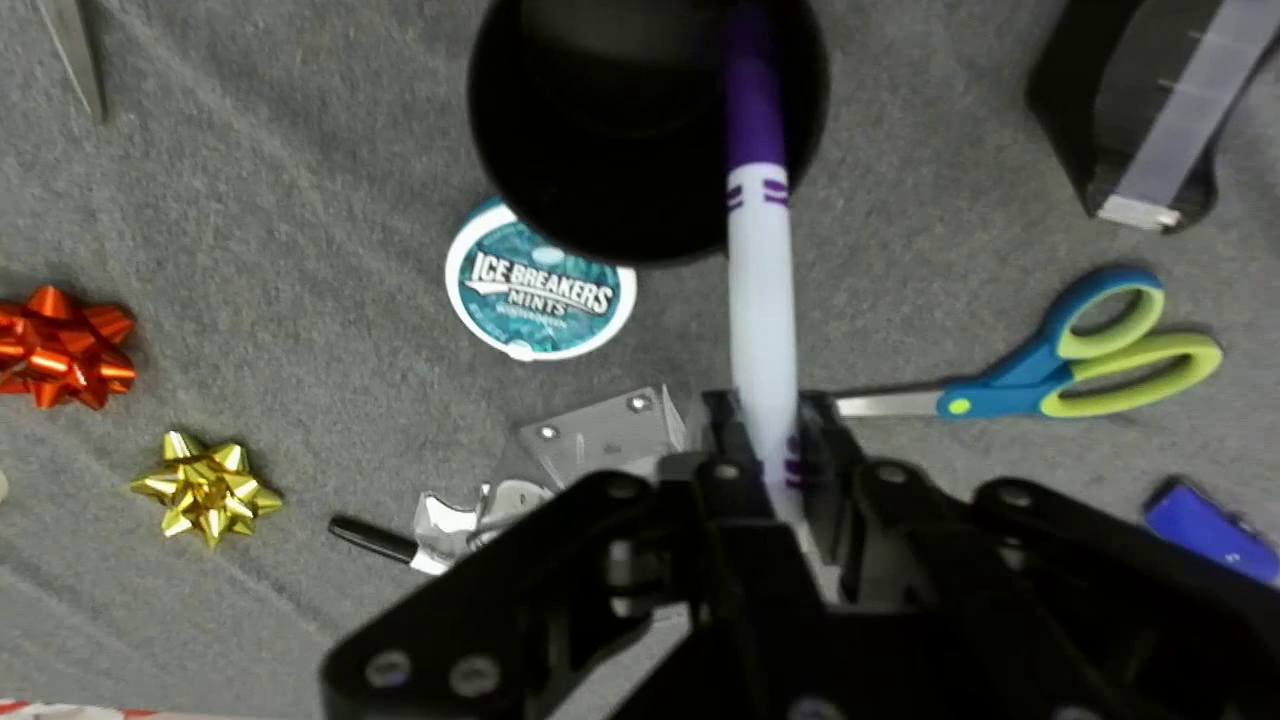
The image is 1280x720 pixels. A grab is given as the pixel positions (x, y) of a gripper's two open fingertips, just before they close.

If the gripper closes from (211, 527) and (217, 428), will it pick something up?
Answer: Yes

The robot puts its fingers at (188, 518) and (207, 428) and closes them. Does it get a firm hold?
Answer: Yes

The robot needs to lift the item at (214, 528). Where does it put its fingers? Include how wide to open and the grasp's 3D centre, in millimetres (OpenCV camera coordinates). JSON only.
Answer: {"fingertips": [[124, 454], [287, 494]], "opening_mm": 81, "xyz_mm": [-231, 59, 392]}

